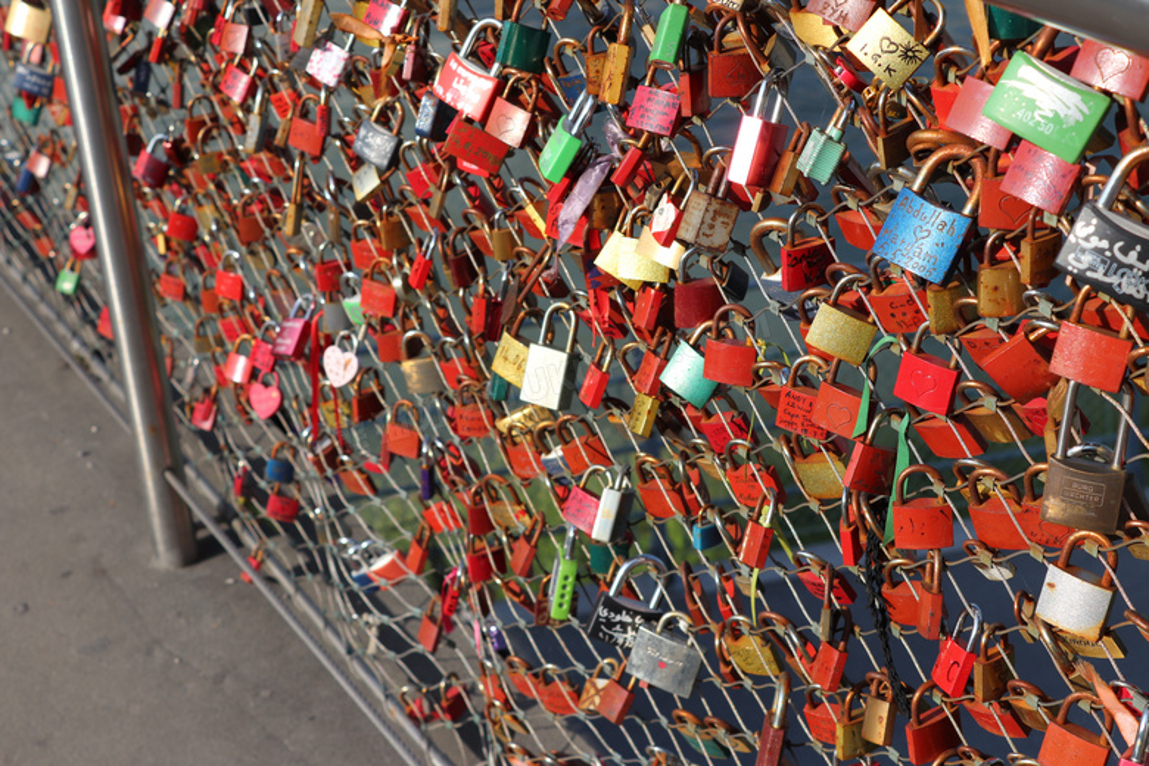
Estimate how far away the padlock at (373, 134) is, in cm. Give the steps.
Opposite edges: (391, 96), (379, 171)
Real size ~ 9.0 cm
Apparent size = sqrt((391 - 379)**2 + (171 - 96)**2) = 76 px
Focal length ~ 1010 px
Distance from the camera = focal length * real size / apparent size = 1010 * 9.0 / 76 = 119.6 cm
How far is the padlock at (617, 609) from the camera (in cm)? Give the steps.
Opposite edges: (662, 560), (603, 641)
Real size ~ 11.2 cm
Apparent size = sqrt((662 - 603)**2 + (641 - 560)**2) = 100 px
Distance from the camera = focal length * real size / apparent size = 1010 * 11.2 / 100 = 113.1 cm
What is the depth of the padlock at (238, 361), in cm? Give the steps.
Opposite edges: (240, 334), (238, 384)
Real size ~ 8.8 cm
Apparent size = sqrt((240 - 238)**2 + (384 - 334)**2) = 50 px
Distance from the camera = focal length * real size / apparent size = 1010 * 8.8 / 50 = 177.8 cm
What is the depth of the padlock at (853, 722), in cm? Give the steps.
Opposite edges: (849, 691), (864, 755)
Real size ~ 6.6 cm
Apparent size = sqrt((864 - 849)**2 + (755 - 691)**2) = 66 px
Distance from the camera = focal length * real size / apparent size = 1010 * 6.6 / 66 = 101.0 cm
